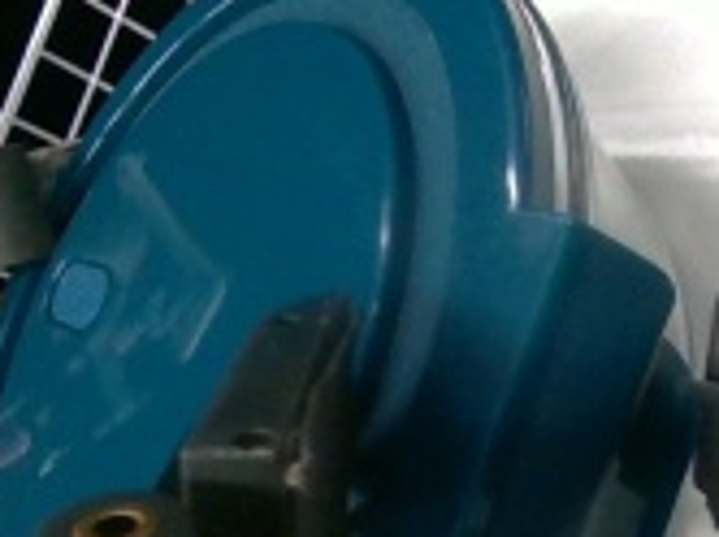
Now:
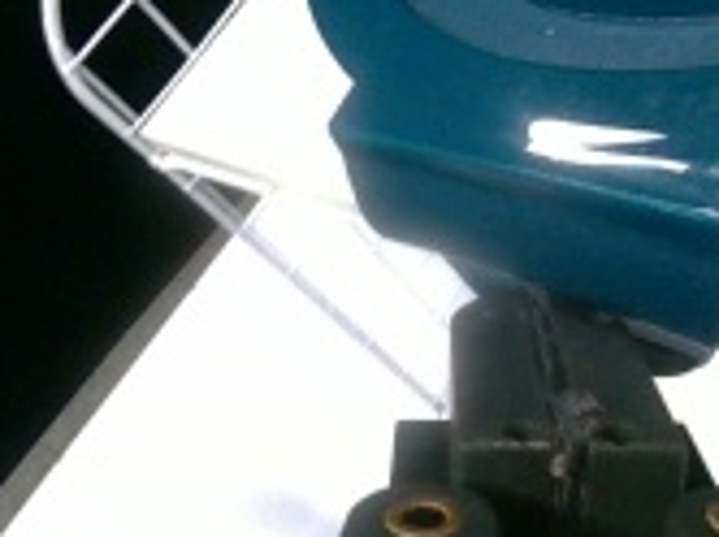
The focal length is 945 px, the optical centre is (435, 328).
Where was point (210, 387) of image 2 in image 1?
hidden
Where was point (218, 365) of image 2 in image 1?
hidden
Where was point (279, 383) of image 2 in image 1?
hidden
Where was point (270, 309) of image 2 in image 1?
hidden
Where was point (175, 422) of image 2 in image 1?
hidden
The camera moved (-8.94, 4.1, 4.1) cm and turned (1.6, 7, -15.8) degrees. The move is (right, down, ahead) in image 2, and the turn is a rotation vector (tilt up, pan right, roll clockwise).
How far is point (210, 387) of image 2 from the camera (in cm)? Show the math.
In image 1: hidden, so can't triangulate
Depth ≈ 51.5 cm
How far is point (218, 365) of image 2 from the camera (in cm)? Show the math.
In image 1: hidden, so can't triangulate
Depth ≈ 52.1 cm
